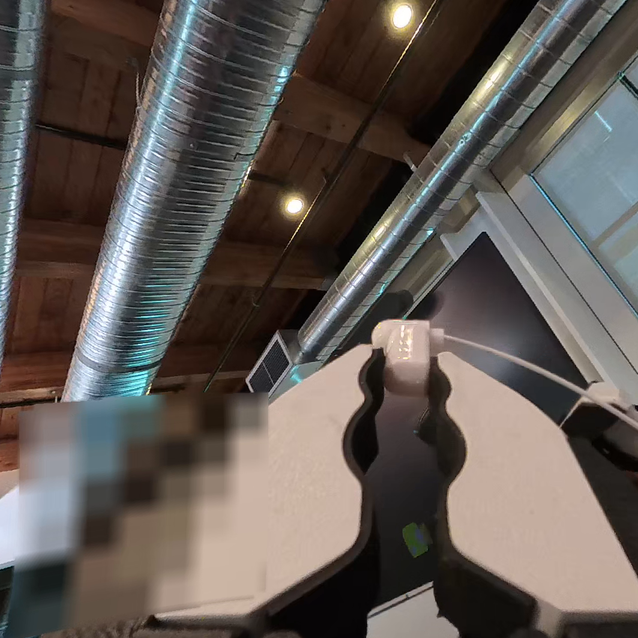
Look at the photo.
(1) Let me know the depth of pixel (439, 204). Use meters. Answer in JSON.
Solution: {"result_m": 2.869}
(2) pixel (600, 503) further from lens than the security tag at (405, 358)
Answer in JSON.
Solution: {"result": false}
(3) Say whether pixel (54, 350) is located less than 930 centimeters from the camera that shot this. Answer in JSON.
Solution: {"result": true}
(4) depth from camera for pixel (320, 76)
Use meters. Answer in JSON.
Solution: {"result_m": 2.907}
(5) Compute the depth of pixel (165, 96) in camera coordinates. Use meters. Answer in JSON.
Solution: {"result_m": 1.968}
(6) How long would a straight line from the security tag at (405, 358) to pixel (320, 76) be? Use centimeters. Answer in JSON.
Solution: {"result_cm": 308.0}
